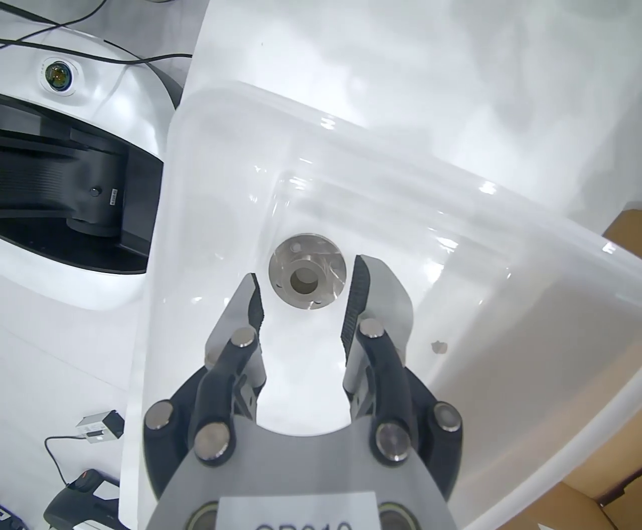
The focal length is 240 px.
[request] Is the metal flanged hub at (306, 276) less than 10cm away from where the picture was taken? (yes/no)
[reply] no
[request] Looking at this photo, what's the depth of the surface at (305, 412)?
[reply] 23.1cm
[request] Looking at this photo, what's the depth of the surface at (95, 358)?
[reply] 107.3cm
